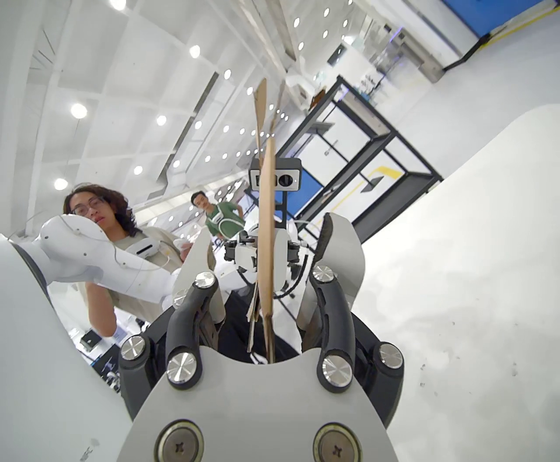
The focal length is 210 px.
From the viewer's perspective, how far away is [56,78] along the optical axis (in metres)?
2.448

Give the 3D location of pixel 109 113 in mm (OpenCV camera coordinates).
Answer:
(-2660, -1895, 3351)

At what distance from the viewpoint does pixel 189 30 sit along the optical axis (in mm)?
3358

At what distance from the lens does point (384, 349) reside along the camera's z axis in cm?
6.9

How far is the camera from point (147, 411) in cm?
4.9

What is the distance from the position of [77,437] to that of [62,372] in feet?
0.293

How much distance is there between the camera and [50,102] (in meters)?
2.586

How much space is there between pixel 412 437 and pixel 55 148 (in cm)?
467.9

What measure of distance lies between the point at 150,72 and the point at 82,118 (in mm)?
1314

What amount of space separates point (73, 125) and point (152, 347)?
14.706 ft

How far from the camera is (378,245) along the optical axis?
0.495 m

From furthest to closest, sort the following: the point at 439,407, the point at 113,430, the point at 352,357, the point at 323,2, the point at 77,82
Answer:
the point at 323,2 > the point at 77,82 > the point at 113,430 > the point at 439,407 > the point at 352,357

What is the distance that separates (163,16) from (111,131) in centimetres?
204.3

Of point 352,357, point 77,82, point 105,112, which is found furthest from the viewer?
point 105,112

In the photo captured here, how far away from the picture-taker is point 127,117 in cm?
364.1

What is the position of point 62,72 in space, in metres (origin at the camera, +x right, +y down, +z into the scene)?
(-2.686, -2.021, 2.460)

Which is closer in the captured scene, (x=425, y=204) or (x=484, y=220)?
(x=484, y=220)

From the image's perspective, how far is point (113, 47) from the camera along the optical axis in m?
2.718

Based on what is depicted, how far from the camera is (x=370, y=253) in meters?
0.500

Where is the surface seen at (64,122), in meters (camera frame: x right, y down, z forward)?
(-3.025, -1.545, 2.901)

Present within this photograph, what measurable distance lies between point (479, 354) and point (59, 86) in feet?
14.212

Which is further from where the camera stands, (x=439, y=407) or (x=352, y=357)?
(x=439, y=407)

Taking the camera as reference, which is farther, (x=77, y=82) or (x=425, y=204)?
(x=77, y=82)
